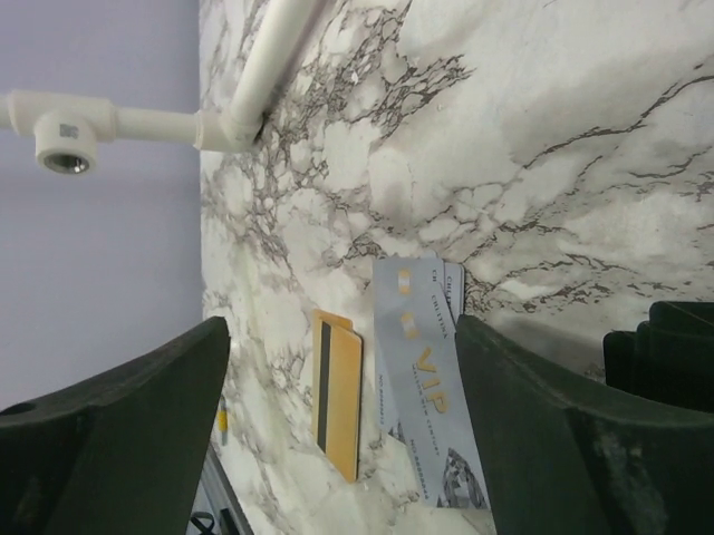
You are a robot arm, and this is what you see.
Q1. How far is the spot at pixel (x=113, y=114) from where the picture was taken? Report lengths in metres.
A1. 0.334 m.

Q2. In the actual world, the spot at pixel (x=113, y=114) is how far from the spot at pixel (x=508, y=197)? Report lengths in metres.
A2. 0.318 m.

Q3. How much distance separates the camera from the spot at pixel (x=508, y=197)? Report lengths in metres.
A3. 0.149 m.

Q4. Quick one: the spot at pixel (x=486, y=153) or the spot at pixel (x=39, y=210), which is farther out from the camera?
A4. The spot at pixel (x=39, y=210).

